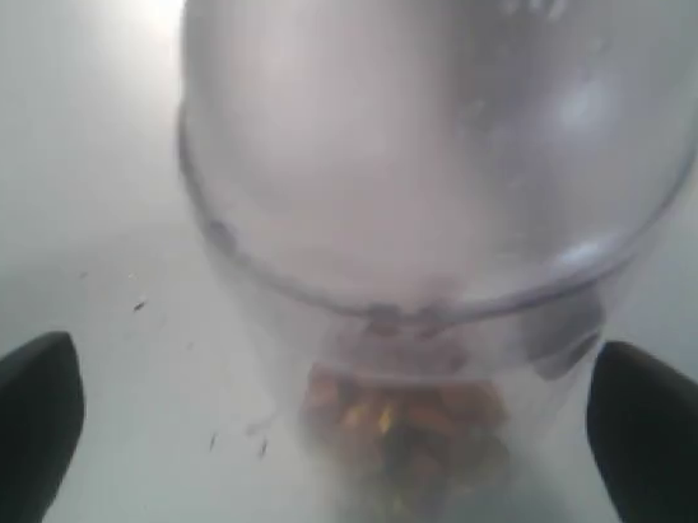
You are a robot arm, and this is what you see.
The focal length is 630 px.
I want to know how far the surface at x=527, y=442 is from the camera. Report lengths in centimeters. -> 22.7 centimeters
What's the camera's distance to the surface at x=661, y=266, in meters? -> 0.266 meters
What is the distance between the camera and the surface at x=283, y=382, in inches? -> 9.7 inches
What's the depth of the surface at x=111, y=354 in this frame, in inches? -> 10.3 inches
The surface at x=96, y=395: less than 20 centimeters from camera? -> no
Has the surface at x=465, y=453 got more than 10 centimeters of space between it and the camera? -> yes
